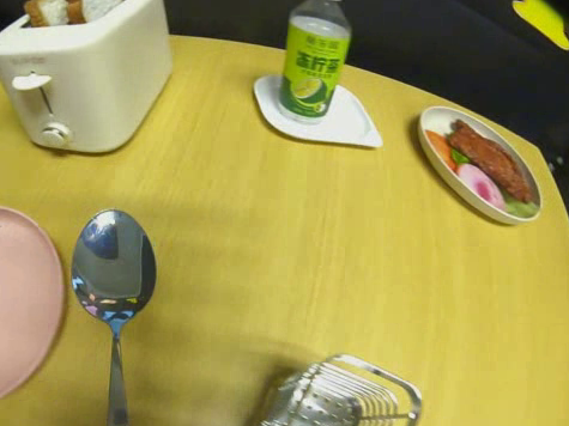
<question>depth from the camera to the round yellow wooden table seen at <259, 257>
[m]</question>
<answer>0.345</answer>
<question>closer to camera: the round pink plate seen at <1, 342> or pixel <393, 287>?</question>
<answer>round pink plate seen at <1, 342></answer>
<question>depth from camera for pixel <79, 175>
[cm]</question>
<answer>37.0</answer>
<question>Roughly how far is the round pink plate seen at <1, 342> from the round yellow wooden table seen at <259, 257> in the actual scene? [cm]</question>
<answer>23.8</answer>
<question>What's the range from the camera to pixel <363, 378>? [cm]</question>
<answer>29.2</answer>
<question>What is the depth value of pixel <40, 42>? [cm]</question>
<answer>26.4</answer>
